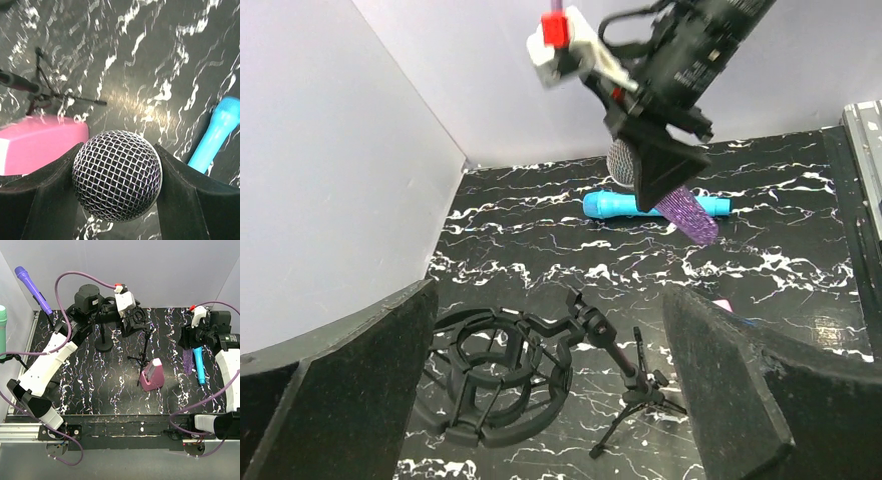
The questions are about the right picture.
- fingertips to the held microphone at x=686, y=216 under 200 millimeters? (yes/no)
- No.
